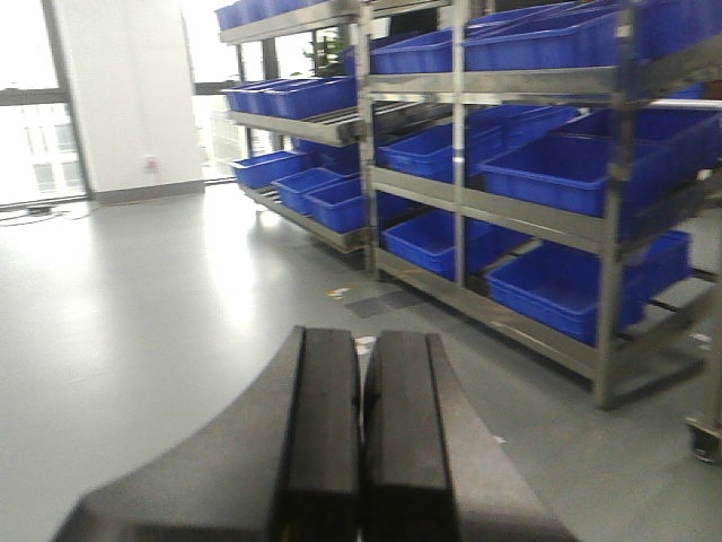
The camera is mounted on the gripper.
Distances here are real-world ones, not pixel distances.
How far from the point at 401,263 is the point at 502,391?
My estimate is 60.7 cm.
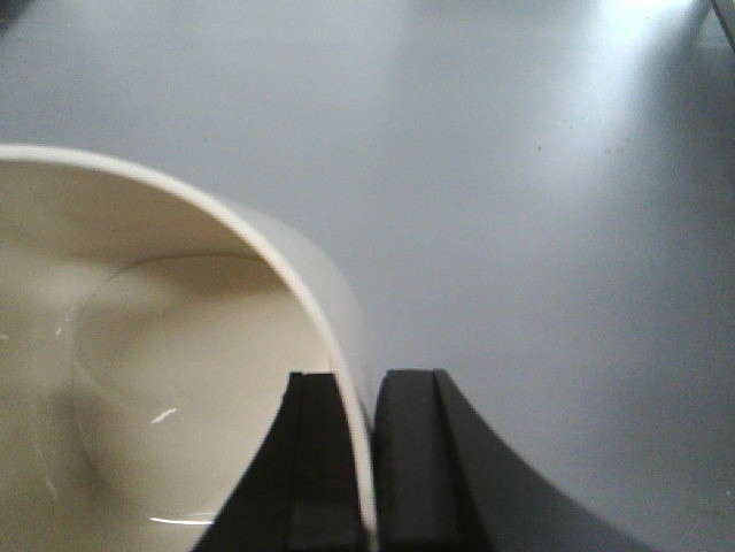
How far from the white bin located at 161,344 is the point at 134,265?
My estimate is 2.4 cm.
